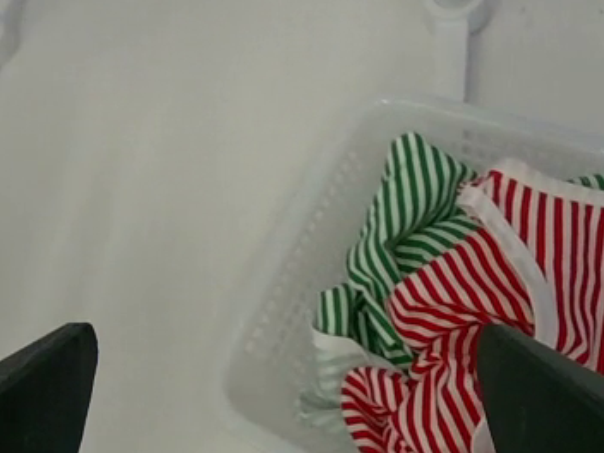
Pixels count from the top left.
- Work out how far the spot at [380, 167] is from the camera's viewpoint. Roughly is fine.
- 50 cm from the camera.
- Work out how far the spot at [151, 69] is from the camera's viewpoint. Roughly is fine.
- 70 cm from the camera.
- Work out how far the spot at [304, 96] is from the camera's viewpoint. Roughly is fine.
- 64 cm from the camera.
- Work out how far the spot at [580, 294] is from the camera's viewpoint. Roughly is fine.
- 37 cm from the camera.
- Work out how far the spot at [289, 6] is from the camera's viewpoint. Roughly is fine.
- 69 cm from the camera.
- Work out how far the spot at [326, 165] is from the camera's viewpoint. Roughly is fine.
- 47 cm from the camera.
